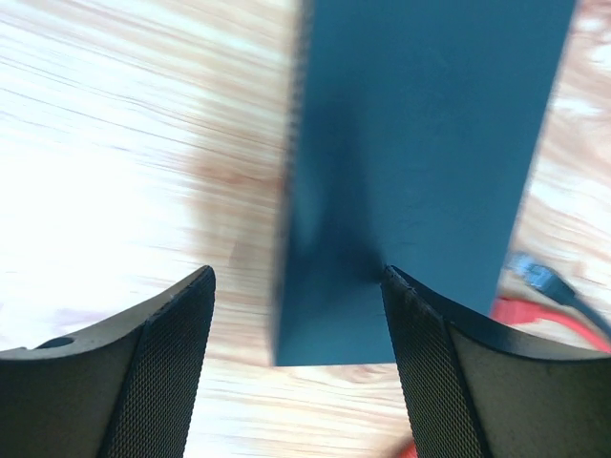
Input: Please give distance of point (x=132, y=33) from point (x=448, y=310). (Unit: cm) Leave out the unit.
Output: 14.0
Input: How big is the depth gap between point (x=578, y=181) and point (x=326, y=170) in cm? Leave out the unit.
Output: 4.9
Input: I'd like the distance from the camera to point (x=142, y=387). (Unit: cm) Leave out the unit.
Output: 8.3
